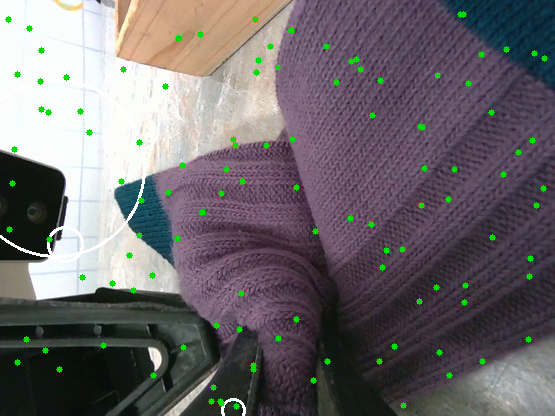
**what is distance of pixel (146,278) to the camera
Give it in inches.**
The camera is 12.2 inches from pixel (146,278).

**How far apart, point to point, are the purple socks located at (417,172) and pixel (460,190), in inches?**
Just about 0.4 inches.

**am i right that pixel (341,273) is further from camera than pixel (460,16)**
Yes

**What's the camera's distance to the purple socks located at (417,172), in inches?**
Somewhere near 2.9 inches.

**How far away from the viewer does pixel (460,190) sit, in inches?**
About 2.7 inches from the camera.

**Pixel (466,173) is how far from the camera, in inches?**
The camera is 2.6 inches from pixel (466,173).

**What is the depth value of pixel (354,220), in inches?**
It's roughly 3.3 inches from the lens.

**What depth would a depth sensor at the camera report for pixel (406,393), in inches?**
It's 3.3 inches away.

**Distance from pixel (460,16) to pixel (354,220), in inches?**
~1.9 inches

